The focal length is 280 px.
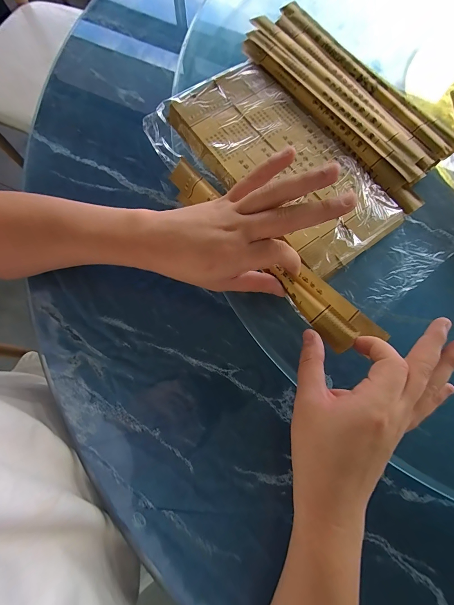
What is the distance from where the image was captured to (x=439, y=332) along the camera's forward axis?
22.5cm

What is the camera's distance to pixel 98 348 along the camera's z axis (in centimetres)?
31.7

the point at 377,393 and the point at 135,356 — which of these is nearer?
the point at 377,393

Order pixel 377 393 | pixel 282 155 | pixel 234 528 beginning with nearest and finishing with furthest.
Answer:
pixel 377 393 → pixel 282 155 → pixel 234 528

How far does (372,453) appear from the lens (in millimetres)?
197

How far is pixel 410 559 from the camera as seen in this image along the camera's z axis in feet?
0.886

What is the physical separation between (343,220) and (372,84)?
178mm

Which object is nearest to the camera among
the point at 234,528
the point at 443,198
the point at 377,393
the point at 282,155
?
the point at 377,393

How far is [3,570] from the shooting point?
0.637 feet

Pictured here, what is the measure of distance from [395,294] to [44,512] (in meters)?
0.368

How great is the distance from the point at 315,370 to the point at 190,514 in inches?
7.54

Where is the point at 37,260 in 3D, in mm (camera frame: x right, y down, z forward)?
(-197, -44, 292)

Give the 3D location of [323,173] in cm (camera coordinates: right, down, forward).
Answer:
(6.8, -9.1, 19.8)

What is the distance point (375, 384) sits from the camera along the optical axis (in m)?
0.205

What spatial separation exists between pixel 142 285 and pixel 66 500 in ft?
0.716

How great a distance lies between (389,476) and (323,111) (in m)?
0.403

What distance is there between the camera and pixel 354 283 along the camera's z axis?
0.298 metres

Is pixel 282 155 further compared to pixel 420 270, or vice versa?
pixel 420 270

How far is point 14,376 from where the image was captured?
39.1cm

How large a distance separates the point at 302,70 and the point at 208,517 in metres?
0.496

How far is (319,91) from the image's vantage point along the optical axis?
1.045ft

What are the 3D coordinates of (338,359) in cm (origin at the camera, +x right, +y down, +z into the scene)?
(10.1, 5.2, 25.4)
